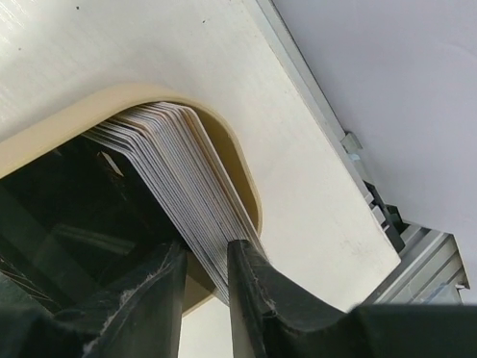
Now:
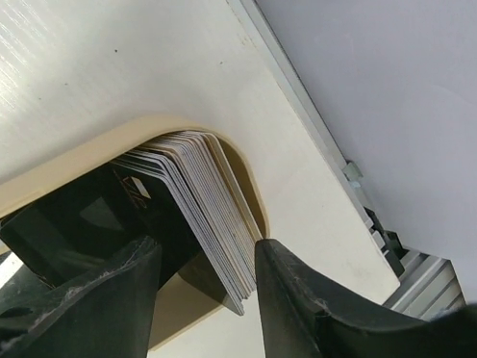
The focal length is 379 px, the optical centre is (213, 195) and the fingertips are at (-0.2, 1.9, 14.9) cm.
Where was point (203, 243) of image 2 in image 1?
[183, 232]
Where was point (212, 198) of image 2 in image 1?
[191, 180]
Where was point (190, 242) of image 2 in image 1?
[170, 229]
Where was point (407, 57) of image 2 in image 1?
[415, 11]
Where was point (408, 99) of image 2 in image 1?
[414, 61]
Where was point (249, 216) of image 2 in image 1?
[235, 198]
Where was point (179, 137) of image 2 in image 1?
[153, 109]
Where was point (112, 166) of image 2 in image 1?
[84, 139]
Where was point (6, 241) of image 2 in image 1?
out of view
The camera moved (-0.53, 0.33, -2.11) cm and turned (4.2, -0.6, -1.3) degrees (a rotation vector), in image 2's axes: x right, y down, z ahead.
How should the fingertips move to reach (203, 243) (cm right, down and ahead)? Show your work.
Match in image 1: (183, 232)
Lens distortion: small
With the camera's turn undone = (183, 232) rotated by (-4.2, 0.6, 1.3) degrees = (186, 260)
Shift in x = 186 − 203 = -17 px
Pixels from centre = 186 − 213 = -27 px
Depth = (focal length × move right − pixels from centre × move ahead) / shift = (379 × (-0.53) − (-27) × (-2.11)) / (-17) = (-200.87 − 56.97) / (-17) = -257.84 / (-17) = 15.2 cm
Right of the camera = (x − centre x) × depth / focal length = (203 − 213) × 15.2 / 379 = -0.4 cm
Down from the camera = (y − centre y) × depth / focal length = (243 − 195) × 15.2 / 379 = 1.9 cm
From the fingertips = (right, down, depth) − fingertips = (-0.4, 1.9, 15.2) − (-0.2, 1.9, 14.9) = (-0.2, 0.0, 0.3) cm
Is that point where the fingertips would close? yes
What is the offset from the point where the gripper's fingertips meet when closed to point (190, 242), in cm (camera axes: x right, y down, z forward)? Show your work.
Match in image 1: (170, 229)
Lens distortion: small
With the camera's turn undone = (170, 229) rotated by (-4.2, 0.6, 1.3) degrees = (173, 256)
Shift in x = 173 − 190 = -17 px
Pixels from centre = 173 − 213 = -40 px
Depth = (focal length × move right − pixels from centre × move ahead) / shift = (379 × (-0.53) − (-40) × (-2.11)) / (-17) = (-200.87 − 84.4) / (-17) = -285.27 / (-17) = 16.8 cm
Right of the camera = (x − centre x) × depth / focal length = (190 − 213) × 16.8 / 379 = -1.0 cm
Down from the camera = (y − centre y) × depth / focal length = (242 − 195) × 16.8 / 379 = 2.1 cm
From the fingertips = (right, down, depth) − fingertips = (-1.0, 2.1, 16.8) − (-0.2, 1.9, 14.9) = (-0.8, 0.2, 1.9) cm
Is that point where the fingertips would close? maybe
